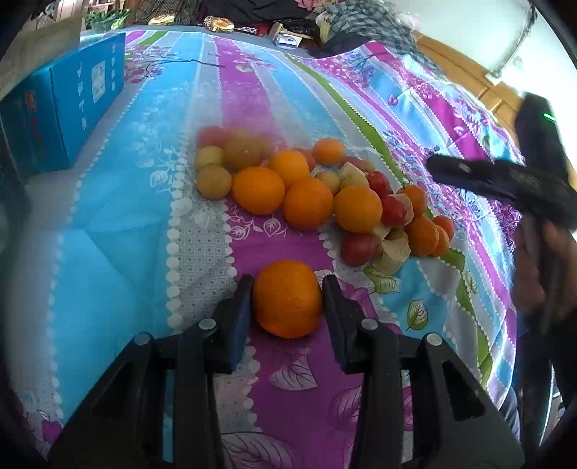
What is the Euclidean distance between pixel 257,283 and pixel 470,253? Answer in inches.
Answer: The distance is about 14.9 inches.
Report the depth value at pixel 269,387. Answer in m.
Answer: Maybe 0.093 meters.
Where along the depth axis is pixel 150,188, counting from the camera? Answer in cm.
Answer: Close to 13.1 centimeters.
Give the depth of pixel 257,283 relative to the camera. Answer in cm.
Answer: It's roughly 10.8 centimeters from the lens.
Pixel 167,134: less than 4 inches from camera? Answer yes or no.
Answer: no
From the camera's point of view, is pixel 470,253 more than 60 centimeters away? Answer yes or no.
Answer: no
